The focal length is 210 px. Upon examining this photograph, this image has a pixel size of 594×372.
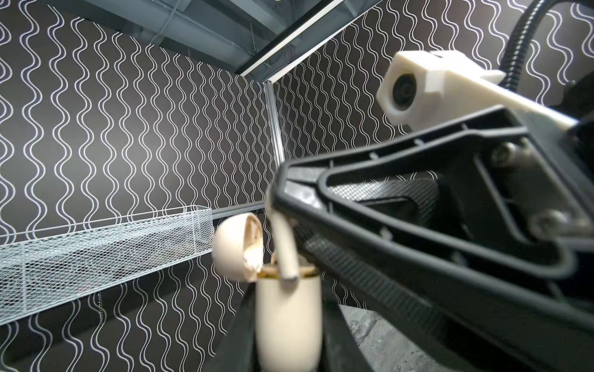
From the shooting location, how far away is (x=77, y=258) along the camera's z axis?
39.9cm

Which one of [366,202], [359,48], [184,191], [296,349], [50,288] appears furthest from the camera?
[359,48]

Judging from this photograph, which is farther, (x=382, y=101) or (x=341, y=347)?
(x=382, y=101)

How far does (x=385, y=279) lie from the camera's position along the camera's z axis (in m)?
0.072

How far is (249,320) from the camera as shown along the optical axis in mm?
75

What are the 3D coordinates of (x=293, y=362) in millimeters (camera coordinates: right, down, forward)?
(-1, 47, 63)

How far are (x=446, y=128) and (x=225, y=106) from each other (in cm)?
87.4

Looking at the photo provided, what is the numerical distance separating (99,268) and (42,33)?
0.535 meters

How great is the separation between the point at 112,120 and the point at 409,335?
741mm

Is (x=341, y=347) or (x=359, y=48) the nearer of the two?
(x=341, y=347)

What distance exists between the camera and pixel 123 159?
1.808ft

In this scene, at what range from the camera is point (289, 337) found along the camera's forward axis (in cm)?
6.3

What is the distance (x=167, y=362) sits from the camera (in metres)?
0.566

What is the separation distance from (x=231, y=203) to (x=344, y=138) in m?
0.488

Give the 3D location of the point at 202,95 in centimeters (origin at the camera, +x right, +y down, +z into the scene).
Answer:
(-35.2, -31.4, 75.6)

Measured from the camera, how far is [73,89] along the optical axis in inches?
19.26

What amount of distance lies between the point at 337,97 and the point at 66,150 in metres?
0.802

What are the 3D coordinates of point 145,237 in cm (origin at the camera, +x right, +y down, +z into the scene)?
(-36.5, 11.4, 50.6)

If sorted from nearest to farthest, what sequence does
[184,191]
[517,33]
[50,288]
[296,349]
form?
[296,349] < [517,33] < [50,288] < [184,191]

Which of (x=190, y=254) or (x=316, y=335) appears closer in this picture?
(x=316, y=335)

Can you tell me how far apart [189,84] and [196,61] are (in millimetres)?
103

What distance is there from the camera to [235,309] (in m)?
0.738

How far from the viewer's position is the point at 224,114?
2.697ft
